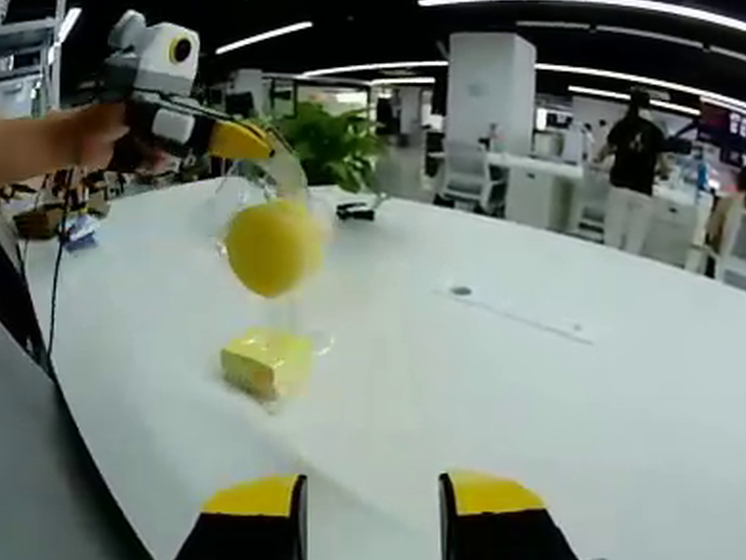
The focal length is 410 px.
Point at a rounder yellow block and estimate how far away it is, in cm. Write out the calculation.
Pixel: (273, 241)
Endpoints: (255, 206), (294, 286)
Size in pixels = sqrt((294 - 255)**2 + (286 - 206)**2) = 89 px
Physical size ~ 6.6 cm
Depth = focal length * physical size / size in pixels = 410 * 6.6 / 89 = 30.4 cm
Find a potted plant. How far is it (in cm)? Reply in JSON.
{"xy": [337, 149], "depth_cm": 86.4}
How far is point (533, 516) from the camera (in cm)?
7.7
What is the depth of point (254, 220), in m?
0.284
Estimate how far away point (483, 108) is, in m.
5.089
